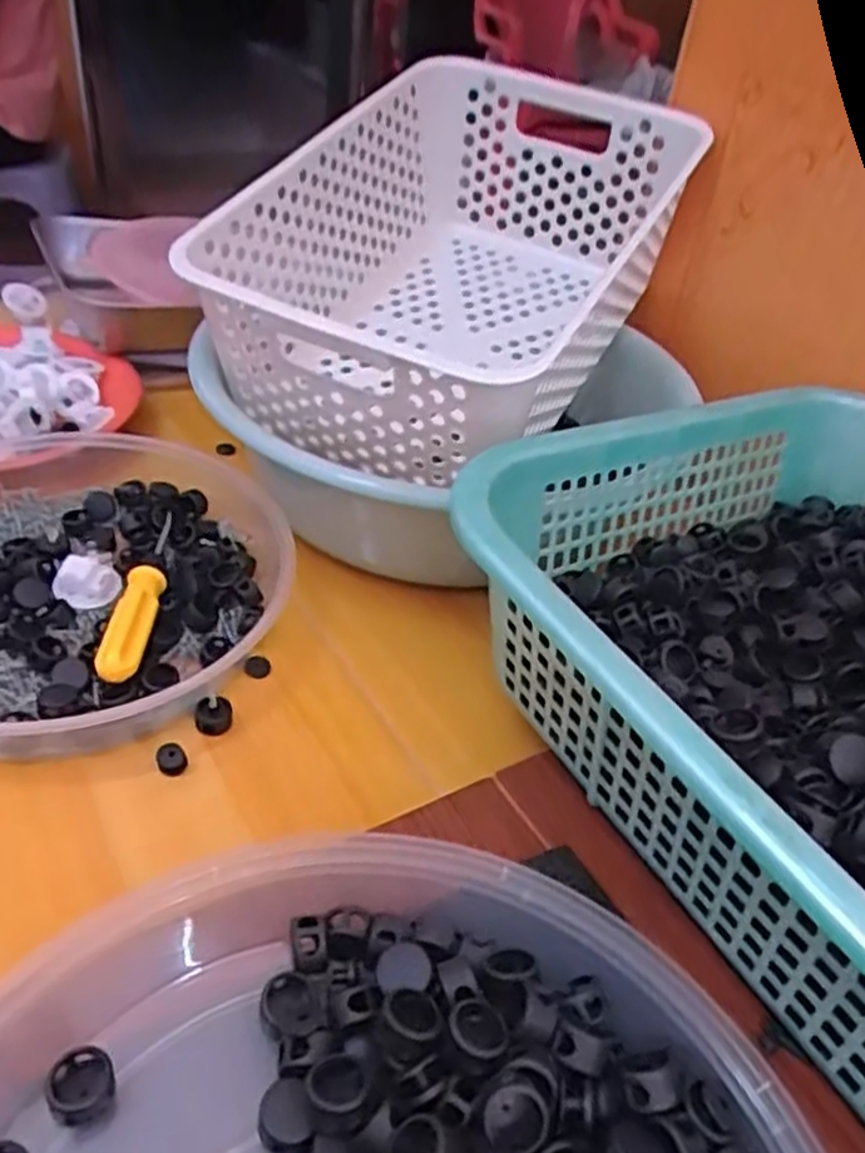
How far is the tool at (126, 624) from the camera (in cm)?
42.8
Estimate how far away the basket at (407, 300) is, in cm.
52.9
